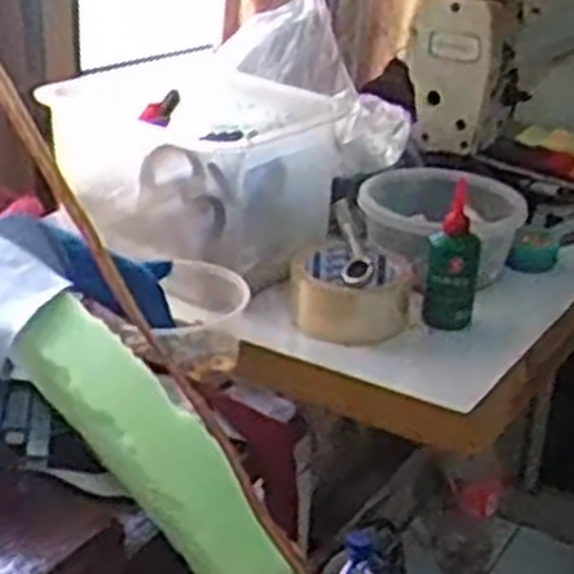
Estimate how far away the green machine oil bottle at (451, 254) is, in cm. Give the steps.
Edges: (461, 178), (446, 330)
Physical size ≈ 12.6 cm
Size in pixels = √((461 - 446)² + (330 - 178)²) = 153 px
Focal length ≈ 1050 px
Distance = focal length × physical size / size in pixels = 1050 × 12.6 / 153 = 86.5 cm
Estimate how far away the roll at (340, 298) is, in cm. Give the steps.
Edges: (290, 293), (410, 293)
Physical size ≈ 10.1 cm
Size in pixels = 410 - 290 = 120 px
Distance = focal length × physical size / size in pixels = 1050 × 10.1 / 120 = 88.4 cm
